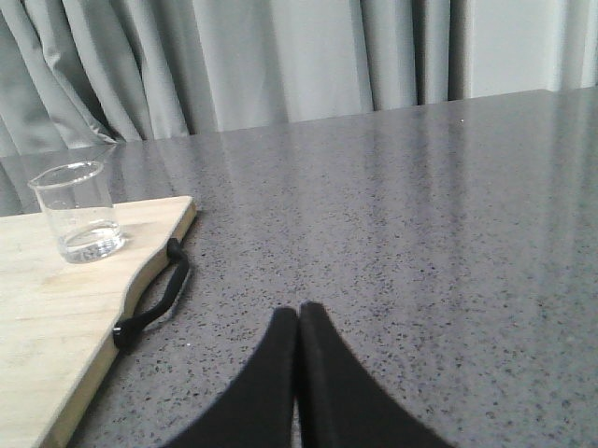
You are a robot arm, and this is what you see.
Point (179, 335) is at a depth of 26.2 centimetres.
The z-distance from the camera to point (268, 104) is 72.0 centimetres.
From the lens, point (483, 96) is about 71.3 centimetres away.
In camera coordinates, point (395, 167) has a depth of 47.3 centimetres.
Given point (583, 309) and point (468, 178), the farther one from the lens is point (468, 178).
